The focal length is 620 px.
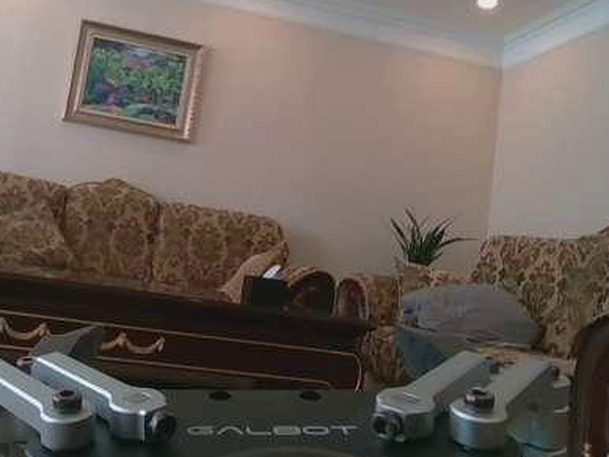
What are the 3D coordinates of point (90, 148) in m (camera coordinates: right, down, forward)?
(-1.314, -0.491, 3.631)

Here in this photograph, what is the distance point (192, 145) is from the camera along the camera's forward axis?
384.9cm

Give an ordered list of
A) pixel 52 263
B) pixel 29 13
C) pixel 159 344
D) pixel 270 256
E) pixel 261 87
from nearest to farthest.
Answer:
pixel 159 344, pixel 52 263, pixel 270 256, pixel 29 13, pixel 261 87

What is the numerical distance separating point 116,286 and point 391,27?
3331mm

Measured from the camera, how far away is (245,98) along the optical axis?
397.7cm

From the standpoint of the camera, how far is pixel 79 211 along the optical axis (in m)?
3.326

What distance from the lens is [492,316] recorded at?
2.504 meters

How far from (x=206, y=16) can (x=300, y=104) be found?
0.848m

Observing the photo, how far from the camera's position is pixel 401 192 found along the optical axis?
14.211ft

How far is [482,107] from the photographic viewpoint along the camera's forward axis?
4584 millimetres

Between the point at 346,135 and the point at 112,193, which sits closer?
the point at 112,193

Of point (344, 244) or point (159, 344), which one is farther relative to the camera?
point (344, 244)

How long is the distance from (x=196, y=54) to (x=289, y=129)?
780mm

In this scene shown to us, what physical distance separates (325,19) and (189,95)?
1110 millimetres

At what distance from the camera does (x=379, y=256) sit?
4255mm

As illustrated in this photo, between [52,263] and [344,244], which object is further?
[344,244]

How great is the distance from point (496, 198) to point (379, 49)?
1326 mm

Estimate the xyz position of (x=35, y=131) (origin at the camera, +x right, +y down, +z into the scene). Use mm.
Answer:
(-1625, -587, 3520)

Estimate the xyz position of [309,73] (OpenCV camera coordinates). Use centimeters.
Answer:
(3.4, -104.8, 413.6)

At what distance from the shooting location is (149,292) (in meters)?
1.663

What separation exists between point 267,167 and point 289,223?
0.396 metres

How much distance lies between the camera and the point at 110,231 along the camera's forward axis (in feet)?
11.012

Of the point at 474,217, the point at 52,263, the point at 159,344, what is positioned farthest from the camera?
the point at 474,217
